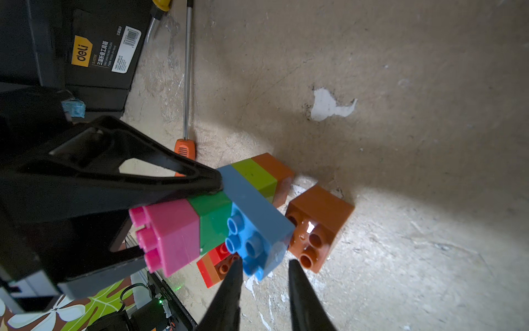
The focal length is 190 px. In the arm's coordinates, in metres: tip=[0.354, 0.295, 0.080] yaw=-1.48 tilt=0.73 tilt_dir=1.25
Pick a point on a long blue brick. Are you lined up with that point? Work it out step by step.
Long blue brick: at (261, 230)
Going straight down, the gripper lands at: (264, 270)
Offset right in the picture ≈ -0.003 m
Offset up in the picture ≈ 0.019 m
Picture right, in the arm's axes = (cos(yaw), sin(yaw)) = (cos(-1.48), sin(-1.48)) = (0.091, -0.996)
Picture up, in the arm's axes = (-sin(yaw), cos(yaw)) = (0.996, 0.091)
Move = offset right × picture right + offset up × picture up = -0.003 × (0.091, -0.996) + 0.019 × (0.996, 0.091) = (0.019, 0.005) m
Goal = tip + move = (0.354, 0.295) + (0.019, 0.005) = (0.373, 0.300) m
Length of the move = √(0.019² + 0.005²) = 0.01965 m
Lined up (within 0.02 m)? 0.01965 < 0.02, so yes
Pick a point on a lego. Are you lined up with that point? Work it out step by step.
Lego: at (318, 213)
Going straight down, the gripper lands at: (264, 270)
Offset right in the picture ≈ 0.012 m
Offset up in the picture ≈ 0.020 m
Picture right, in the arm's axes = (cos(yaw), sin(yaw)) = (cos(-1.48), sin(-1.48)) = (0.091, -0.996)
Picture up, in the arm's axes = (-sin(yaw), cos(yaw)) = (0.996, 0.091)
Move = offset right × picture right + offset up × picture up = 0.012 × (0.091, -0.996) + 0.020 × (0.996, 0.091) = (0.021, -0.010) m
Goal = tip + move = (0.354, 0.295) + (0.021, -0.010) = (0.375, 0.285) m
Length of the move = √(0.021² + (-0.010)²) = 0.023 m
Lined up (within 0.02 m)? 0.023 ≥ 0.02, so no
